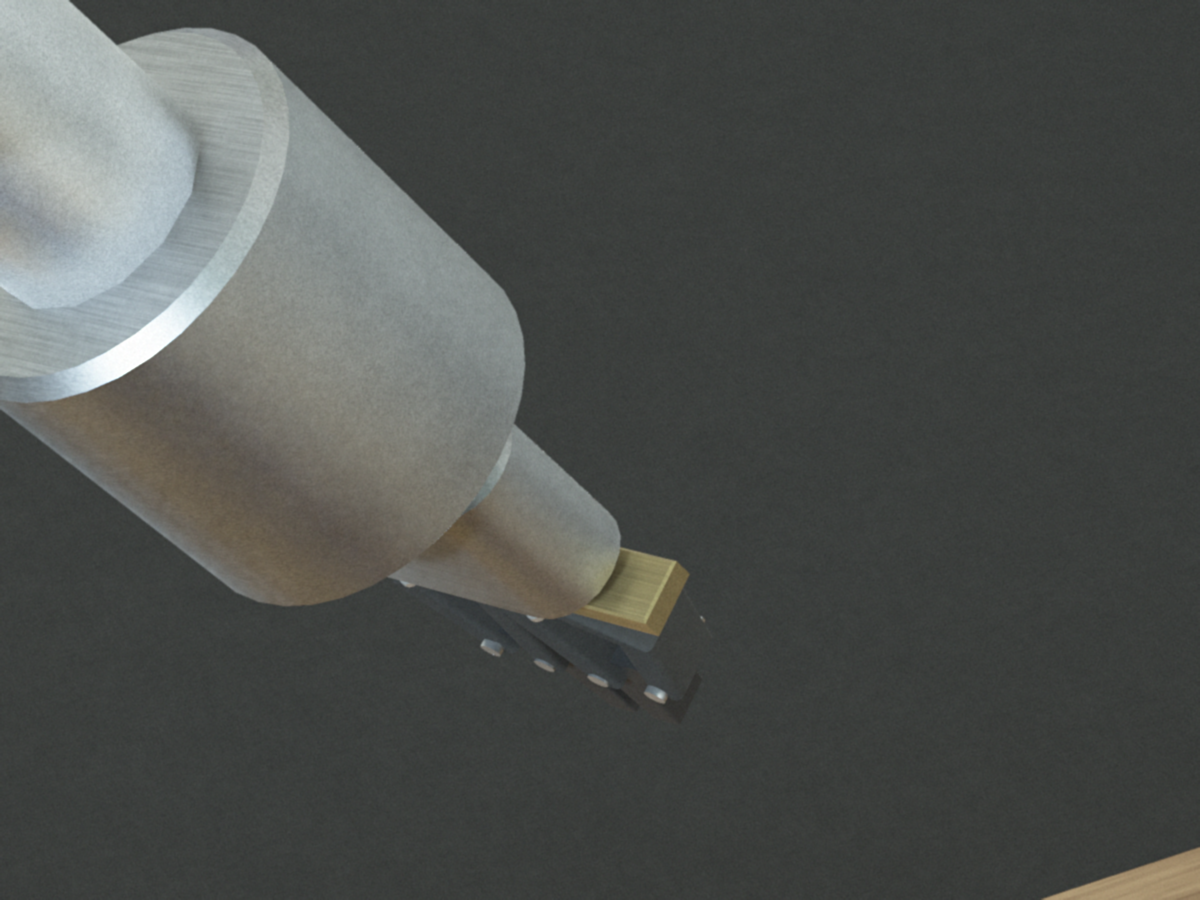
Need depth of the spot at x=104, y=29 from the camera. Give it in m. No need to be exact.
About 3.9 meters.
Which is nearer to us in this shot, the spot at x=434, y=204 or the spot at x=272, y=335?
The spot at x=272, y=335.
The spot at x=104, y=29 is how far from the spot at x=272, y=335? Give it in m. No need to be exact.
About 3.5 meters.
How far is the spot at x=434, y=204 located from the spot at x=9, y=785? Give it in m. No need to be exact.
About 1.1 meters.
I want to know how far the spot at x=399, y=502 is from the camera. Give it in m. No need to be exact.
About 0.6 meters.
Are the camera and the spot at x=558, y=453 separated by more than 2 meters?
Yes.
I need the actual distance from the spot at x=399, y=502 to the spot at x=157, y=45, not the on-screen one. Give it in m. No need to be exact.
About 0.1 meters.
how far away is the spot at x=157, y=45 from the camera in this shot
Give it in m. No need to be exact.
About 0.6 meters.
